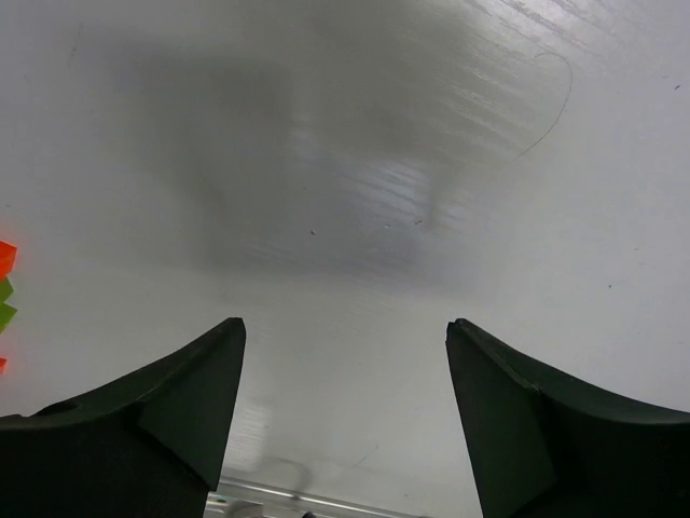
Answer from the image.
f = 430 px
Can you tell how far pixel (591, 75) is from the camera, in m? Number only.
0.125
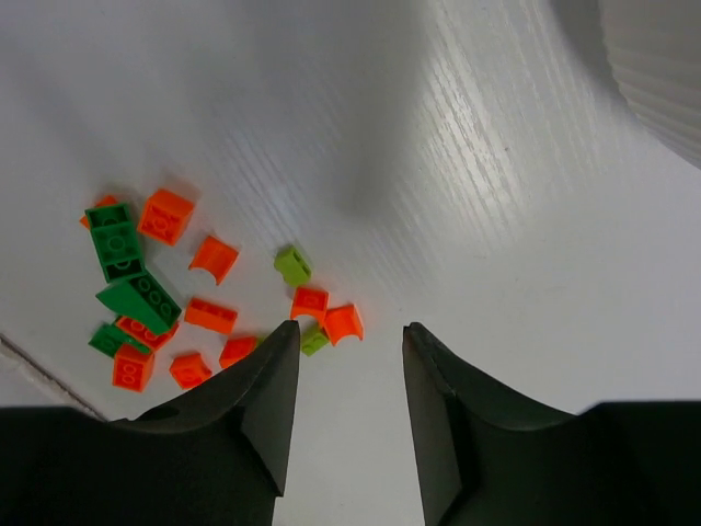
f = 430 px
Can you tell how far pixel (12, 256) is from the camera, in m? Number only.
0.202
